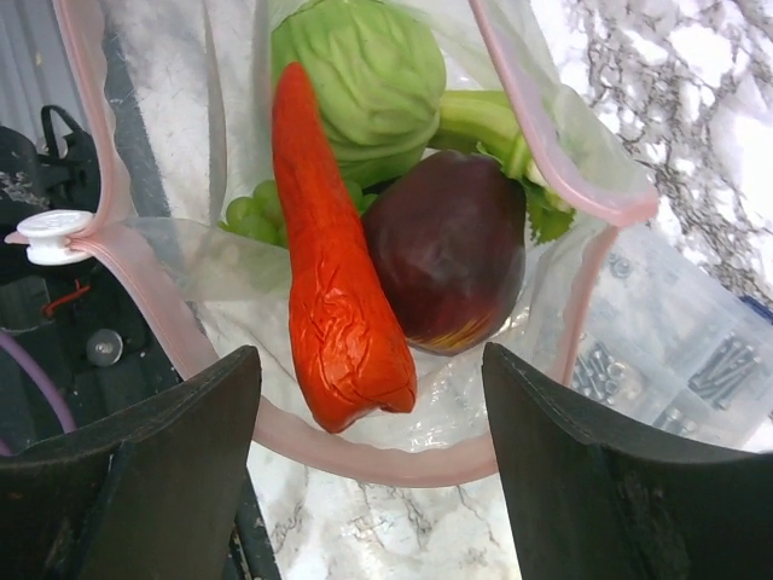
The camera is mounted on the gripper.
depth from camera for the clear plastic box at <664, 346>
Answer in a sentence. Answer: I'd estimate 341 mm.
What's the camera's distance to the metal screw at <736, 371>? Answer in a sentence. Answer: I'd say 319 mm.
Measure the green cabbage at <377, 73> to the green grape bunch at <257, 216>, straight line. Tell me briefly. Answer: Close to 81 mm.
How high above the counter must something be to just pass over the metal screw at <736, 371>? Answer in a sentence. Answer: Its top is 27 mm up.
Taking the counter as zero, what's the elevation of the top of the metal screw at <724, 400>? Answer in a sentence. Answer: Its top is 21 mm up.
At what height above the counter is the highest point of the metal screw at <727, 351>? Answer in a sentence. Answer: It reaches 25 mm.
